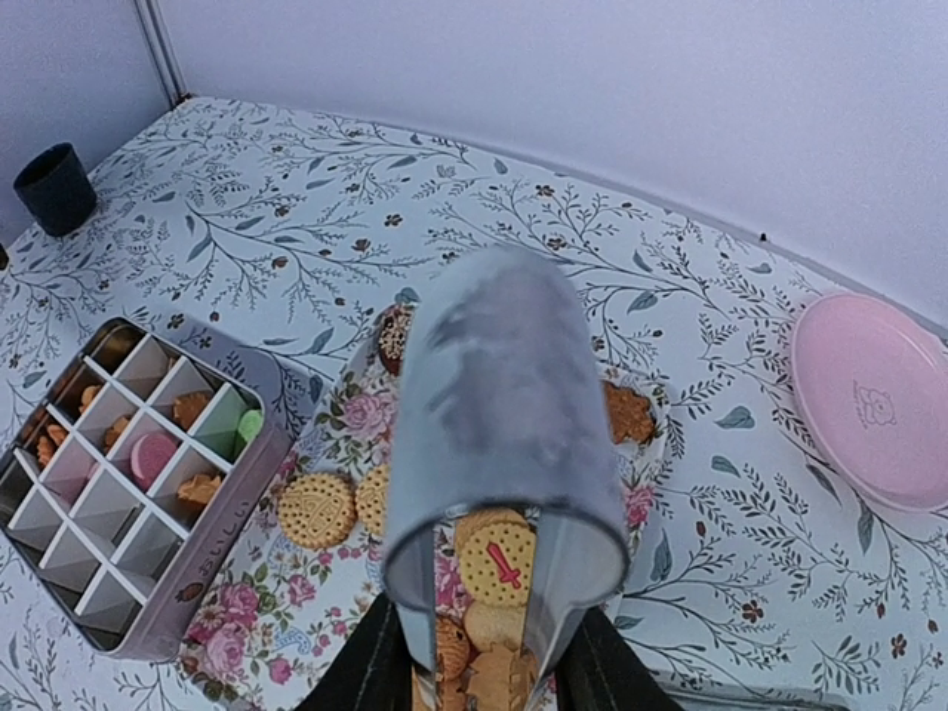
How far ahead of the fingertips is the pink cookie at (153,451), measured along the gripper's pointing direction? A rough figure will do. Answer: 0.15 metres
In the left-right direction, how far is the pink cookie at (153,451) from the fingers? A rough figure will do. Answer: left 0.20 metres
What is the depth gap between the gripper fingertips and the round tan biscuit at (317,507), along the approach direction only? A rough figure will do. Answer: 0.15 metres
Distance the end effector must still advance to come level with the pink plate at (870,374)? A rough figure will do. Answer: 0.23 metres
Lateral offset direction of the round tan biscuit at (317,507) relative to the TCP: left or right? Answer: left
